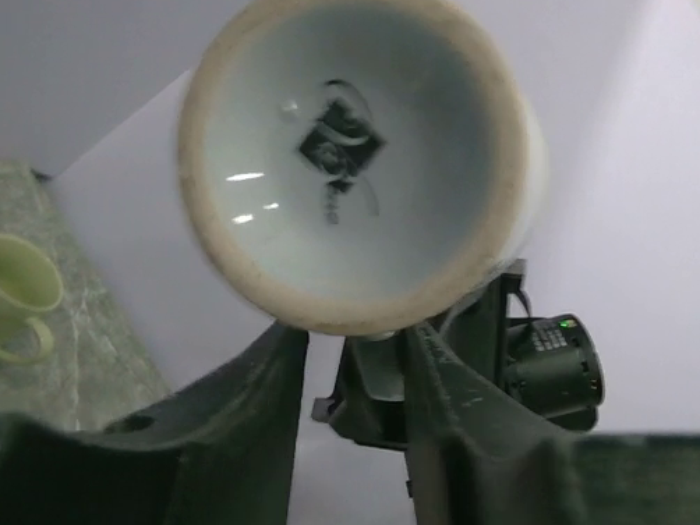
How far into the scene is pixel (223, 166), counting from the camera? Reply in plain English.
Close to 0.103 m.

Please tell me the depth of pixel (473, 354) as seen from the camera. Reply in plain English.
Roughly 0.230 m.

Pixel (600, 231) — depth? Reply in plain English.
I'd say 0.721 m.

